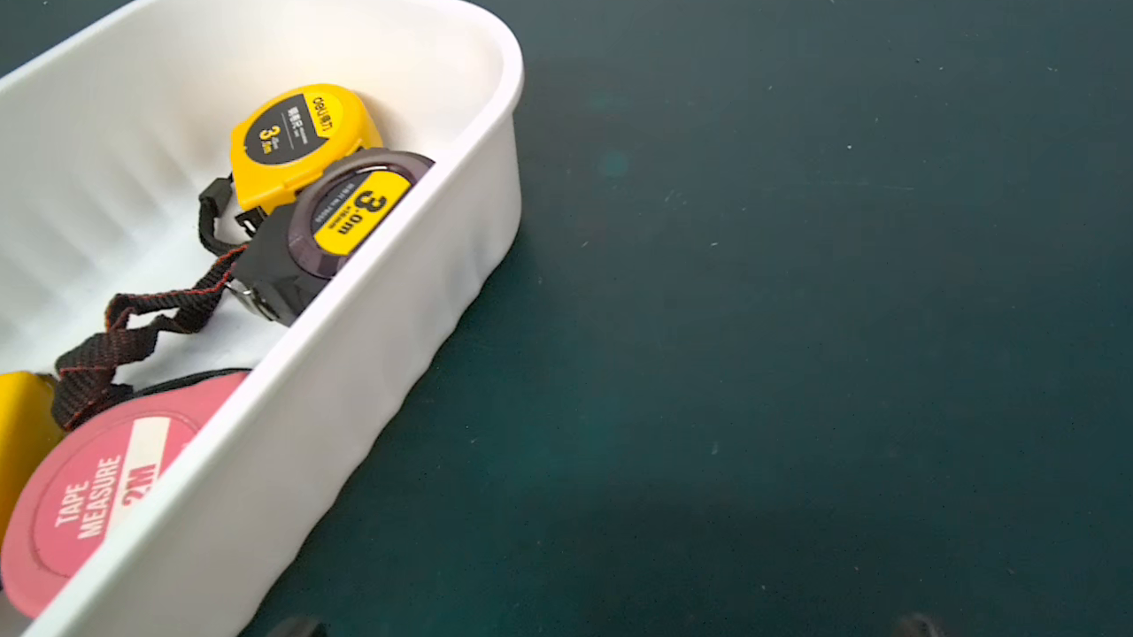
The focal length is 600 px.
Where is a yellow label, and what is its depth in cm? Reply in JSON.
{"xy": [374, 198], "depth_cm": 20.4}
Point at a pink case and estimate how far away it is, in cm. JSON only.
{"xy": [103, 468], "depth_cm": 16.1}
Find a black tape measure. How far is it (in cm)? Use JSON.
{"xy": [309, 235], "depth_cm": 19.8}
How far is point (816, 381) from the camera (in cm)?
19.8
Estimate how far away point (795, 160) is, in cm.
26.4
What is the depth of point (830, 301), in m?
0.22
